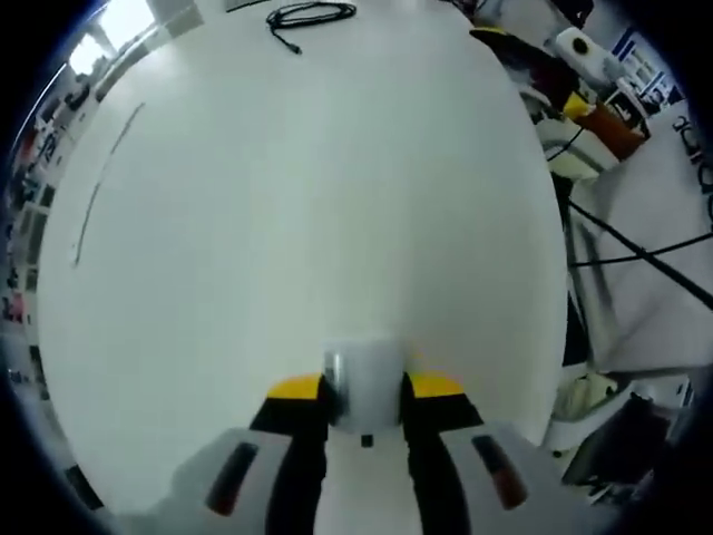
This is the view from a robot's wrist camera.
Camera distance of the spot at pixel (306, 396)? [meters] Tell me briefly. About 0.082 m.
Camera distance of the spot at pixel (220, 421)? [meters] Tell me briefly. About 0.118 m.
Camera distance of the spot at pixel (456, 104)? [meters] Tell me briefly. About 0.167 m.
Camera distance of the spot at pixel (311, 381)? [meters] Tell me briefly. About 0.094 m.
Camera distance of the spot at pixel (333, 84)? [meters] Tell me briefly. About 0.170 m.
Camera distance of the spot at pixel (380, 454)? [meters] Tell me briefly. About 0.116 m.
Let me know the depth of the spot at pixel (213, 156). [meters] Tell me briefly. Its depth is about 0.155 m.
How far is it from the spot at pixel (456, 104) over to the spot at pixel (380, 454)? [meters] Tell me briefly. Around 0.287 m, point to point.
